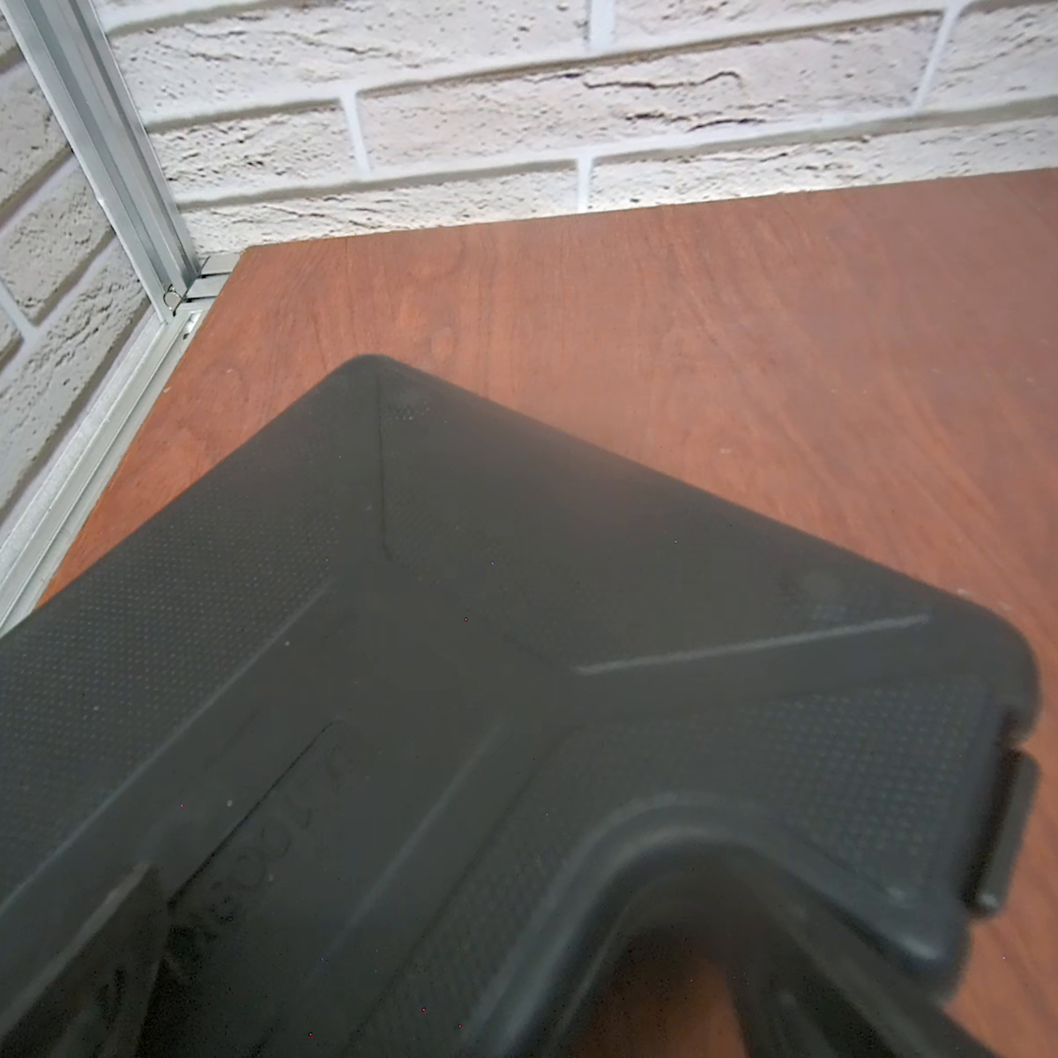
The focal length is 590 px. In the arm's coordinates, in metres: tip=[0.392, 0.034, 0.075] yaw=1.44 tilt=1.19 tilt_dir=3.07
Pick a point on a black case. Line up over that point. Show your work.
Black case: pixel (407, 733)
Spot straight below the gripper: (447, 882)
Gap right in the image ≈ -0.007 m
Gap up in the image ≈ 0.023 m
Image right, in the arm's axes = (cos(yaw), sin(yaw)) = (cos(1.44), sin(1.44)) = (0.130, 0.991)
Image up, in the arm's axes = (-sin(yaw), cos(yaw)) = (-0.991, 0.130)
Move = gap right × image right + gap up × image up = -0.007 × (0.130, 0.991) + 0.023 × (-0.991, 0.130) = (-0.024, -0.004) m
Goal = tip + move = (0.392, 0.034) + (-0.024, -0.004) = (0.368, 0.030) m
Distance to move = √((-0.024)² + (-0.004)²) = 0.024 m
Lined up before moving (within 0.02 m)? 0.024 ≥ 0.02, so no
